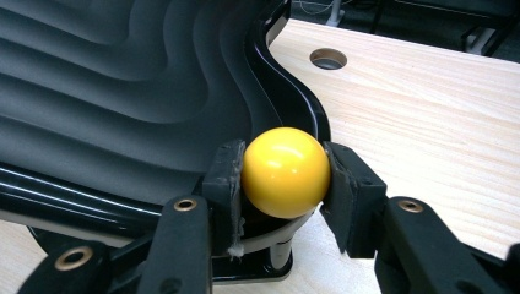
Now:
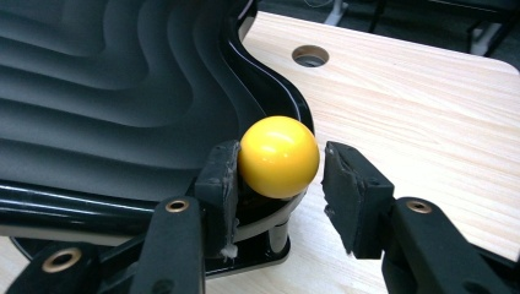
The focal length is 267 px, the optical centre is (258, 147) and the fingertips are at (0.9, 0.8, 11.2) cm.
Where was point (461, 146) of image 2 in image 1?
[489, 146]
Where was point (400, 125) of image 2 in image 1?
[425, 126]
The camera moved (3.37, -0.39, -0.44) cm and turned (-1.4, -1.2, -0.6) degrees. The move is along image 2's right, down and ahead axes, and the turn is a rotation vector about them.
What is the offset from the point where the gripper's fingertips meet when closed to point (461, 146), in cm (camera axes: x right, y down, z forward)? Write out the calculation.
Same point in image 1: (489, 146)
Lens distortion: small
Without the rotation = (489, 146) rotated by (1.4, 1.2, 0.6) degrees = (499, 142)
Shift in x = 499 − 461 = 38 px
Pixels from centre = 499 − 258 = 241 px
Depth = (focal length × move right − pixels from centre × move ahead) ÷ shift = (267 × 3.37 − 241 × (-0.44)) ÷ 38 = (899.79 − (-106.04)) ÷ 38 = 1005.83 ÷ 38 = 26.5 cm
Right of the camera ≈ 20.3 cm
Down from the camera ≈ -0.1 cm
From the fingertips = (right, down, depth) − fingertips = (20.3, -0.1, 26.5) − (0.9, 0.8, 11.2) = (19.4, -0.9, 15.3) cm
If I closed now, would that point be between the fingertips? no
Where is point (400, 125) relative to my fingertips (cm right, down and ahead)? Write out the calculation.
Same point in image 1: (425, 126)
Lens distortion: small
Without the rotation = (425, 126) rotated by (1.4, 1.2, 0.6) degrees = (434, 121)
Shift in x = 434 − 400 = 34 px
Pixels from centre = 434 − 258 = 176 px
Depth = (focal length × move right − pixels from centre × move ahead) ÷ shift = (267 × 3.37 − 176 × (-0.44)) ÷ 34 = (899.79 − (-77.44)) ÷ 34 = 977.23 ÷ 34 = 28.7 cm
Right of the camera = (x − centre x) × depth ÷ focal length = (400 − 258) × 28.7 ÷ 267 = 15.3 cm
Down from the camera = (y − centre y) × depth ÷ focal length = (125 − 147) × 28.7 ÷ 267 = -2.4 cm
From the fingertips = (right, down, depth) − fingertips = (15.3, -2.4, 28.7) − (0.9, 0.8, 11.2) = (14.4, -3.2, 17.5) cm
If I closed now, would that point be between the fingertips? no
